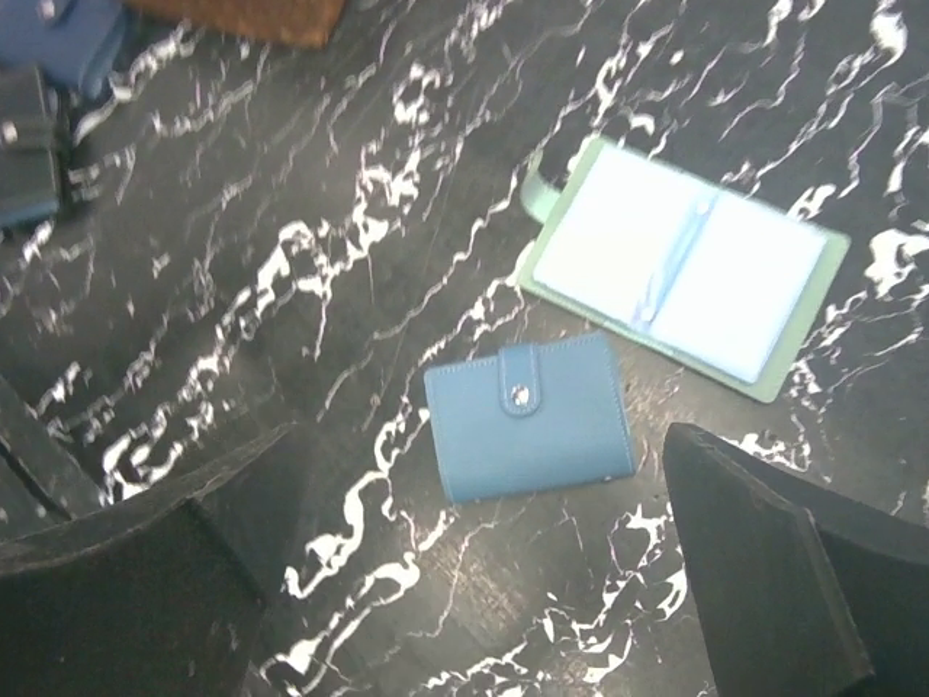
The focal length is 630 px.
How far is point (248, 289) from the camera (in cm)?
40.9
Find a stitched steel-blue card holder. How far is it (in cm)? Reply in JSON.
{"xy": [526, 405], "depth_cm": 33.9}
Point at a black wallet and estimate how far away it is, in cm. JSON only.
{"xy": [16, 141], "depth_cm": 43.4}
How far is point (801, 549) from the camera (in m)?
0.08
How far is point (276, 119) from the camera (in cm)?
43.0
